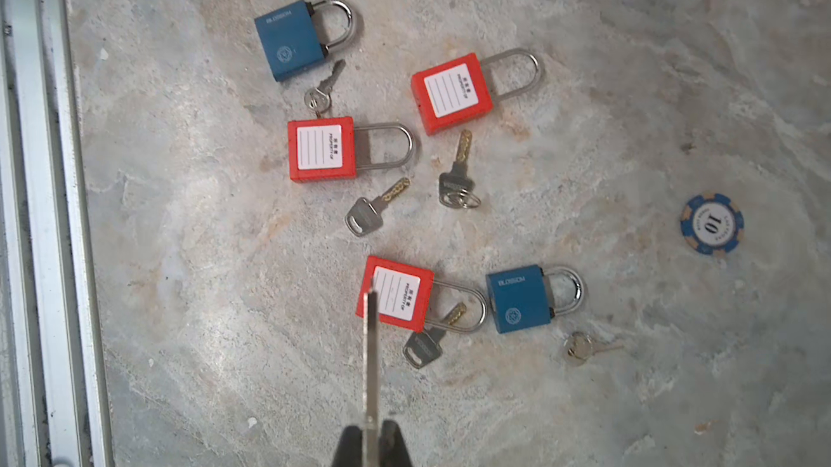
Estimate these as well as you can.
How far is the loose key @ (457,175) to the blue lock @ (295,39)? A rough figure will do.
146 millimeters
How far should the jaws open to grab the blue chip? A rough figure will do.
42 millimeters
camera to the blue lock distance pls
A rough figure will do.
302 millimeters
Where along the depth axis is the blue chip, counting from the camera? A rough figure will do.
291 millimeters
